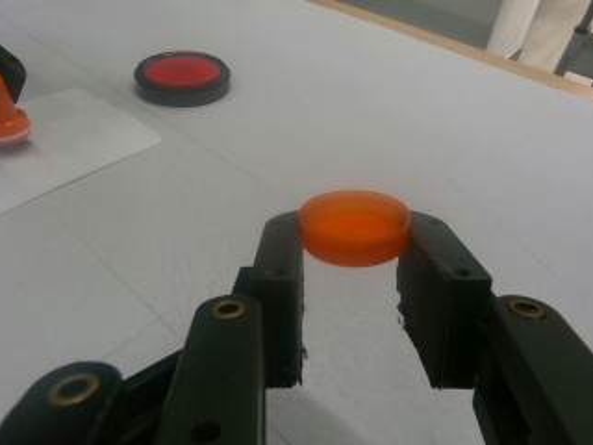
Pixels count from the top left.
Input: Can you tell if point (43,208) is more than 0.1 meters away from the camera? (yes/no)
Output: yes
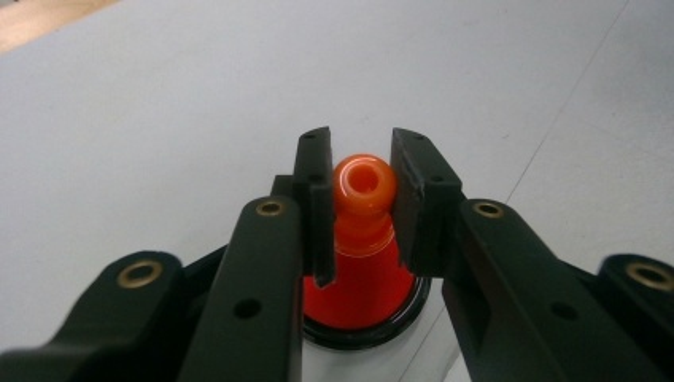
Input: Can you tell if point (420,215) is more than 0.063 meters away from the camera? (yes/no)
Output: yes
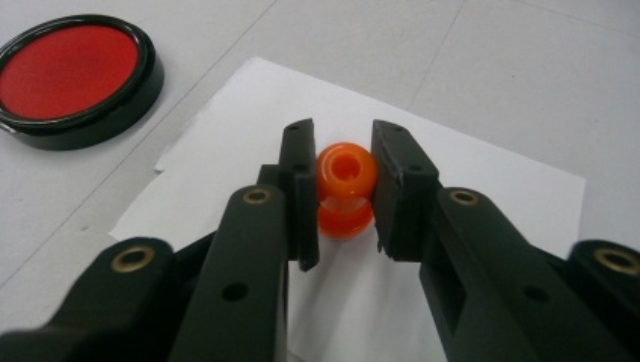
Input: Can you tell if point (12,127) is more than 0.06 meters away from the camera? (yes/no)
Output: yes
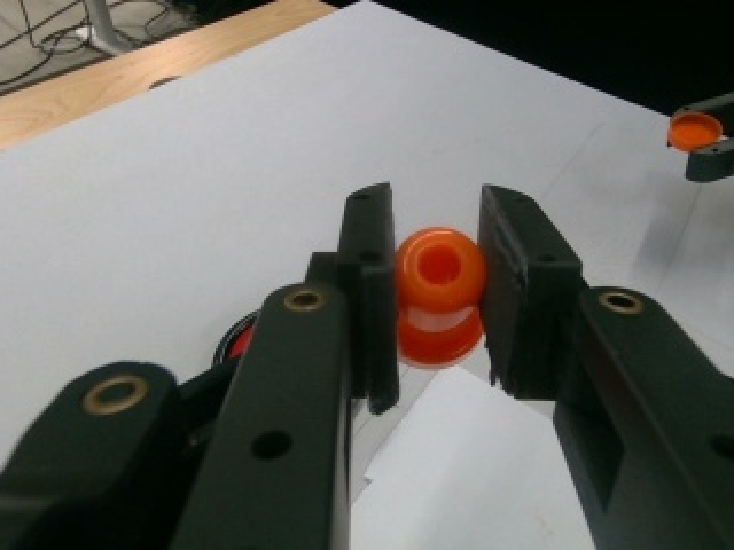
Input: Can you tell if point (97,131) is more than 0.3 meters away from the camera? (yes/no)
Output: yes
